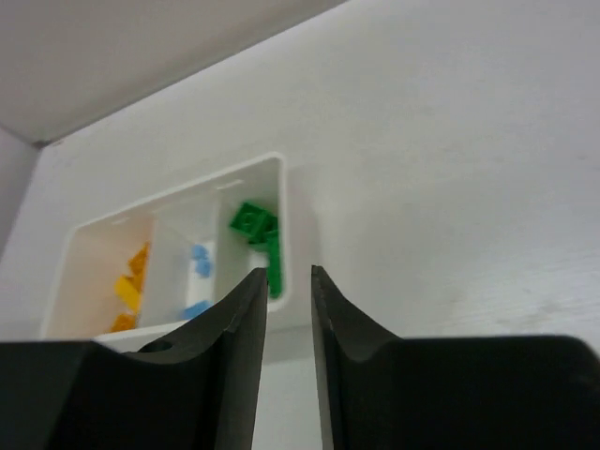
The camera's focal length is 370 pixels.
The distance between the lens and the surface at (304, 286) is 30.6 cm.
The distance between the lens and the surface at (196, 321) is 9.2 cm.
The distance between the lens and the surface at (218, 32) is 58.4 cm.
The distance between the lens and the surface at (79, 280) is 41.6 cm.
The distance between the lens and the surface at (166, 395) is 5.0 cm.
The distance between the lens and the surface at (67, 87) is 67.4 cm.
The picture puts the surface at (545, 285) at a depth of 27.4 cm.
